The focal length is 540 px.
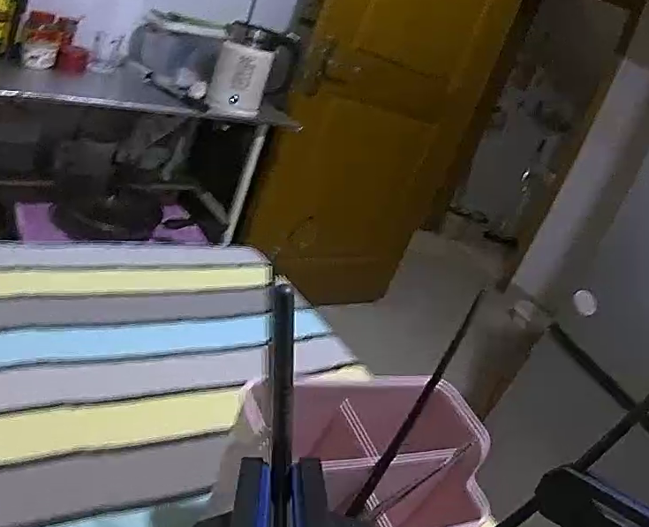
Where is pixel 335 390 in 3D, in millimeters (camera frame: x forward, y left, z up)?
(315, -7, -75)

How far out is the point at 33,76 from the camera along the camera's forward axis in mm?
1162

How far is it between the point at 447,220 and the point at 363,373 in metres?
3.223

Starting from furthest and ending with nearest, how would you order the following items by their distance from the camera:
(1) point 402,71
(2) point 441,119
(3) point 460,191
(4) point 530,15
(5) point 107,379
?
(3) point 460,191
(4) point 530,15
(2) point 441,119
(1) point 402,71
(5) point 107,379

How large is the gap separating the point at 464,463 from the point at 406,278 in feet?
8.010

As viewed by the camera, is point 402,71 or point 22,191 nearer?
point 22,191

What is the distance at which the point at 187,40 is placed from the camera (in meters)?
1.403

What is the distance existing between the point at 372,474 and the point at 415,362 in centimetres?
182.5

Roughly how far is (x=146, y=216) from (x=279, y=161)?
1.472ft

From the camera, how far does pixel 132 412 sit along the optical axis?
0.410m

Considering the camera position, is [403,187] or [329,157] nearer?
[329,157]

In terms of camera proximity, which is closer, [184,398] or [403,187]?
[184,398]

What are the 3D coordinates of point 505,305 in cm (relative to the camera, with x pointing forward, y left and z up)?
(299.4, -104.2, -22.4)

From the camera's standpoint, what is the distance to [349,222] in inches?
78.61

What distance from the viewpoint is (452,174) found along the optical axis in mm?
3422

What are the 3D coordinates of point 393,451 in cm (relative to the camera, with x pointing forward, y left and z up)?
(28.6, -3.9, -10.3)

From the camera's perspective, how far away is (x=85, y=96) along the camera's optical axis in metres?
1.115

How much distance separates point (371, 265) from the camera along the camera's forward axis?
222.9 centimetres

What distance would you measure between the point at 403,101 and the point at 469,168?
193.8 cm

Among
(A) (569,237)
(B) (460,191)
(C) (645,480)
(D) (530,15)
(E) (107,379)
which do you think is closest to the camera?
(E) (107,379)

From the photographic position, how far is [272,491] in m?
0.111

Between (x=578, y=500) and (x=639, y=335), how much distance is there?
1045mm

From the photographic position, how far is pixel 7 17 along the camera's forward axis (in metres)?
1.202
